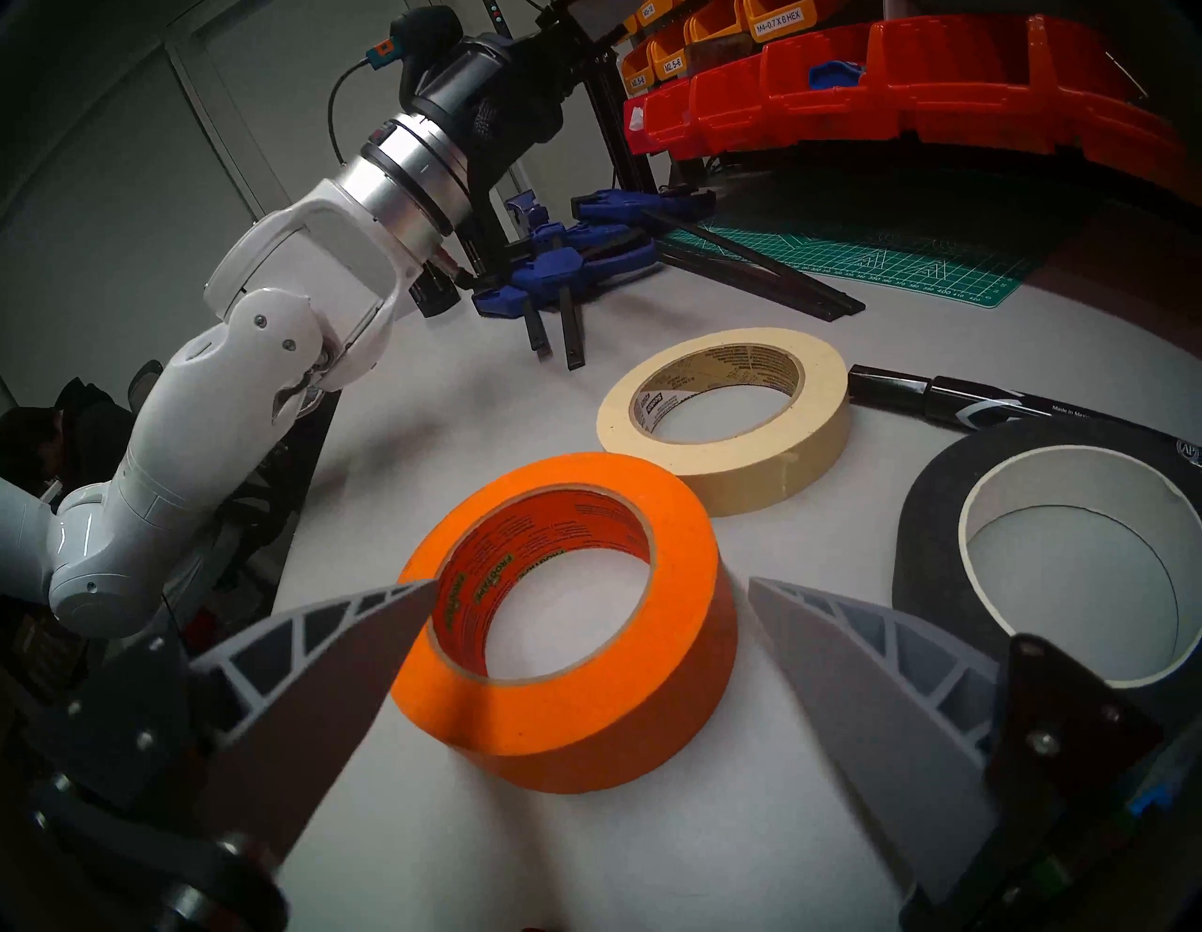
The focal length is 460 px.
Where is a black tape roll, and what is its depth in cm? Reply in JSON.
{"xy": [932, 587], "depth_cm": 10.5}
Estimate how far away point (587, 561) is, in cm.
19.1
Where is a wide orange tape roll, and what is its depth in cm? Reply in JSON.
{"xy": [598, 723], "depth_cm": 10.2}
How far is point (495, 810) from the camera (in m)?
0.127
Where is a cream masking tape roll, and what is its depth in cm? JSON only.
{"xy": [749, 470], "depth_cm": 16.6}
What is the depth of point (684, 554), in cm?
13.0
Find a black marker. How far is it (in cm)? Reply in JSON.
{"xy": [970, 406], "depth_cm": 15.6}
